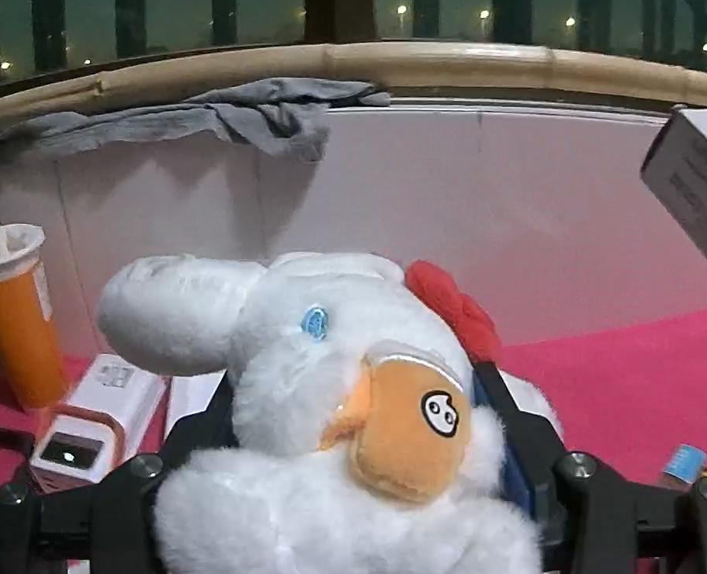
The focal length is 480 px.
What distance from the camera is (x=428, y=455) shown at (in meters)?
0.071

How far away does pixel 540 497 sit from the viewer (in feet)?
0.233

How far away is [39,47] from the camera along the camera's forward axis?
1.609ft

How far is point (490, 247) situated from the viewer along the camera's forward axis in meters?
0.444

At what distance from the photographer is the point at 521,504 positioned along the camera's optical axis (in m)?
0.072

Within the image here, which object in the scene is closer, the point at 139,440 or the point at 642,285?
the point at 139,440

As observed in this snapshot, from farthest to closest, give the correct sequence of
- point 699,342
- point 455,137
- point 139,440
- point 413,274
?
point 699,342 > point 455,137 > point 139,440 > point 413,274

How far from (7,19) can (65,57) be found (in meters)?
0.131

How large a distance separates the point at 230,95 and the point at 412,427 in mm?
362

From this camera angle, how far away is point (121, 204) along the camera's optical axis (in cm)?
38.7

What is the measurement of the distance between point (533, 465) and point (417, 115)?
0.352 metres

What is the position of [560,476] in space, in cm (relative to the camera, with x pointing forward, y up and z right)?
(7.4, -3.4, 3.6)

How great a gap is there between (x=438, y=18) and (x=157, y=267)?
0.585 meters

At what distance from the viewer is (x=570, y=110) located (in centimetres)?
40.8

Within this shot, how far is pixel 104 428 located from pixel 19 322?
4.46 inches

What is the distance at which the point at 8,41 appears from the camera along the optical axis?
478 mm

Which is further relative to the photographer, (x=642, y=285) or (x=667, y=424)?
(x=642, y=285)

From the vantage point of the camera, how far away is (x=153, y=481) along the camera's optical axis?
74mm

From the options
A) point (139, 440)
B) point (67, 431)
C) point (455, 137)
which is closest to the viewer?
point (67, 431)

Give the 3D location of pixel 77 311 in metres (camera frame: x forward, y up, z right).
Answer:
(0.428, -0.030, -0.281)

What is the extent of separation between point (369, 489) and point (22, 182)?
44.8 cm

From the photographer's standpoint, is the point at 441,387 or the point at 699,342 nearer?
the point at 441,387

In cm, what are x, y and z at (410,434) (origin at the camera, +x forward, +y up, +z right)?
(7.2, -2.3, 0.9)
